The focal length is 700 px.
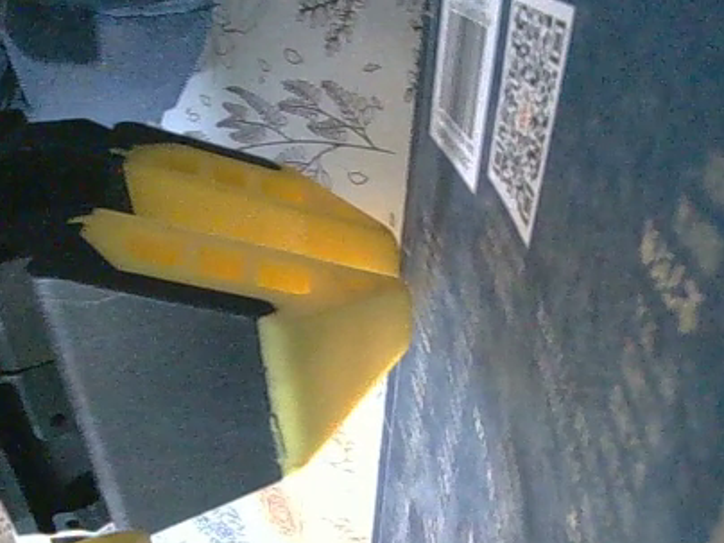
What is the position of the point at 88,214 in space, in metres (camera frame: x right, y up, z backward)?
(-0.049, 0.010, -0.123)

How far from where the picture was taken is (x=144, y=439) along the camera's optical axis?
115 mm

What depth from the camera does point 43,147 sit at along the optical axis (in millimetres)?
143

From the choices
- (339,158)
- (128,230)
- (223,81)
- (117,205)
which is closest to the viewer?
(128,230)

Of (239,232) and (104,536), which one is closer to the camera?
(104,536)

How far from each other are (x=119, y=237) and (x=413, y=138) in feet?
0.23

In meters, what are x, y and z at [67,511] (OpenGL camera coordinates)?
(-0.058, -0.047, -0.133)

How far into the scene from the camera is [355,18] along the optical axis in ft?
0.53

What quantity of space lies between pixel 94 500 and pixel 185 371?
45mm

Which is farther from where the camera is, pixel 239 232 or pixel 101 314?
pixel 239 232

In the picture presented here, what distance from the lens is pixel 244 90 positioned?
20.1cm

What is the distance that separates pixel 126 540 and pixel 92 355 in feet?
0.11

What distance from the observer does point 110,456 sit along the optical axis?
116 millimetres

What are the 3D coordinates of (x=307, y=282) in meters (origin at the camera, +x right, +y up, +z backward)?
(-0.010, -0.002, -0.126)

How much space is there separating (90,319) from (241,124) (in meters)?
0.12

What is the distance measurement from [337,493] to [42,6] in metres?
0.16

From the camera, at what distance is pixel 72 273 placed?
0.340 feet

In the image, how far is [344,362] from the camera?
0.12m

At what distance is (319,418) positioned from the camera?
0.12 m

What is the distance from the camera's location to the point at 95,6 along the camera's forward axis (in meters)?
0.15

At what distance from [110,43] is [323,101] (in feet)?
0.17

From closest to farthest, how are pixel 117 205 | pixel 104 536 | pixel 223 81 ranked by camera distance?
pixel 104 536, pixel 117 205, pixel 223 81

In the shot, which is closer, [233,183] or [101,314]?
[101,314]
